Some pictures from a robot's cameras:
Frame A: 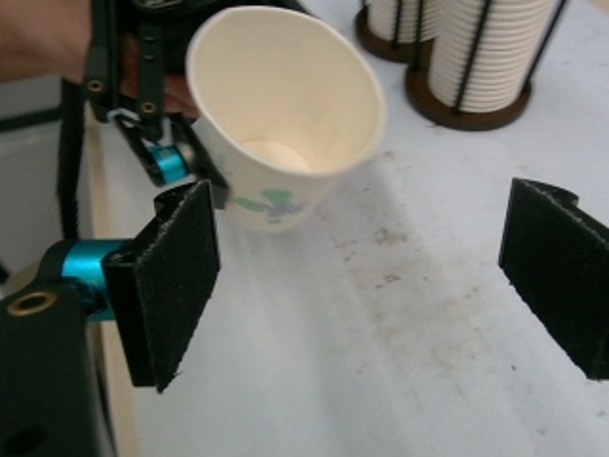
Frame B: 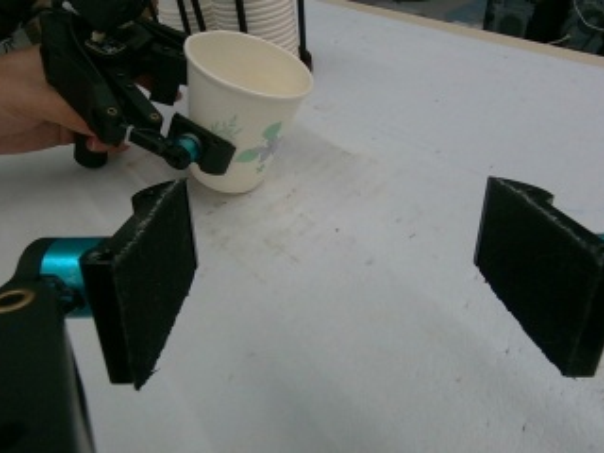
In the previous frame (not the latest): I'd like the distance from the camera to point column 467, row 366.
Approximately 22.0 cm
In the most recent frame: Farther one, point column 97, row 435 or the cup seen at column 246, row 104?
The cup seen at column 246, row 104
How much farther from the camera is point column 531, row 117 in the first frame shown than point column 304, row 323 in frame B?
12.3 cm
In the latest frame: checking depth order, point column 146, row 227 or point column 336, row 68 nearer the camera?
Point column 146, row 227
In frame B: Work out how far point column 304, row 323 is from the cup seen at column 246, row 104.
Approximately 12.1 cm
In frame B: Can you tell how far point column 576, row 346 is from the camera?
Approximately 7.8 cm
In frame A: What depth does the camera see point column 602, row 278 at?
Approximately 7.4 cm
